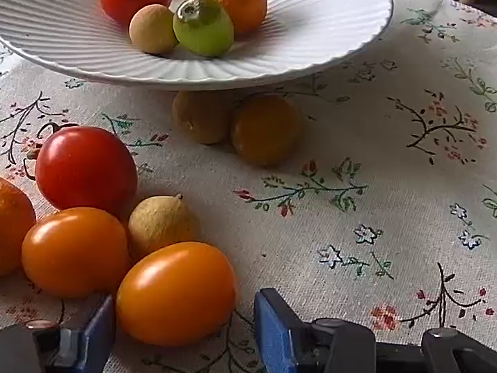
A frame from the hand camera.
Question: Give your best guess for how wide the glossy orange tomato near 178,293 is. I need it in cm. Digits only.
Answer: 3.5

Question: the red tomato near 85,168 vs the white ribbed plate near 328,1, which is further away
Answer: white ribbed plate

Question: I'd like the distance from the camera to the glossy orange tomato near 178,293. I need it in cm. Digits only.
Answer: 14.4

